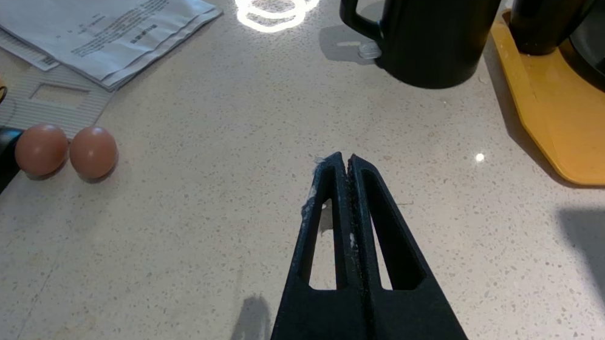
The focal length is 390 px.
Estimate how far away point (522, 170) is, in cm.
42.6
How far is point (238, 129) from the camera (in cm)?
46.0
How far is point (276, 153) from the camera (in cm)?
44.1
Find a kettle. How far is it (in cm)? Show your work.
Location: (428, 34)
Edges: (348, 25), (491, 25)
Size in pixels = 491 − 348 = 143 px
Physical size ≈ 16.1 cm
Distance = focal length × physical size ÷ size in pixels = 390 × 16.1 ÷ 143 = 43.9 cm
